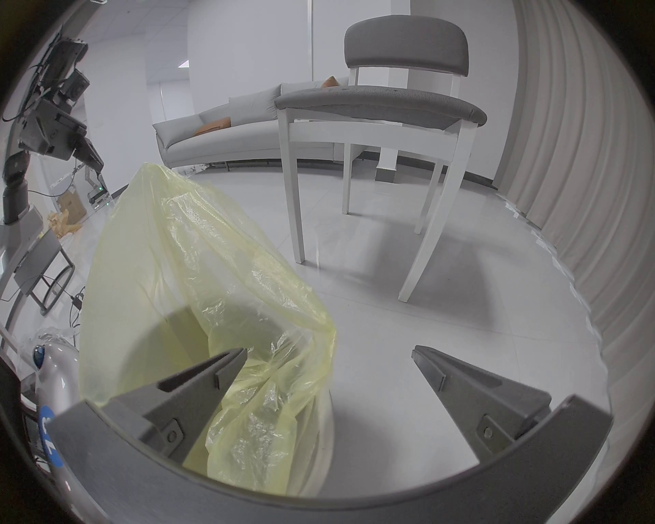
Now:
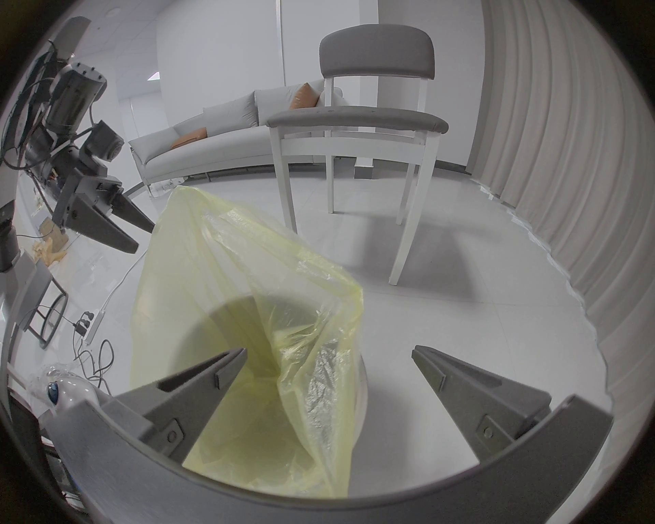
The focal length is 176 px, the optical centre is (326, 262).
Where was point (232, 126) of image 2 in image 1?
[256, 117]
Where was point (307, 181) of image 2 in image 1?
[325, 179]
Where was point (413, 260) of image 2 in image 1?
[429, 275]
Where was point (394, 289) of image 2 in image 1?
[403, 307]
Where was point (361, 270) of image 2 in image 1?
[369, 280]
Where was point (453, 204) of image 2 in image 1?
[477, 218]
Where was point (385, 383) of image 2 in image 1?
[376, 416]
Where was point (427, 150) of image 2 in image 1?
[460, 144]
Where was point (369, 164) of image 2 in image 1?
[392, 166]
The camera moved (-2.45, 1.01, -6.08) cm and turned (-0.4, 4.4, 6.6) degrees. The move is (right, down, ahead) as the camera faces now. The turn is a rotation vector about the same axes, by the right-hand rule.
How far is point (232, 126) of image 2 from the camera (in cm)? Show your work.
Match in image 1: (256, 117)
Lens distortion: too large to triangulate
Depth by eye ≈ 141.2 cm
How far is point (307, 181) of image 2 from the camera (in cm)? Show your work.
Match in image 1: (325, 179)
Lens distortion: small
Without the rotation = (325, 179) rotated by (0.4, -4.4, -6.6) degrees = (302, 178)
Disparity in x = 302 - 307 = -5 px, too small to triangulate
Depth by eye ≈ 123.5 cm
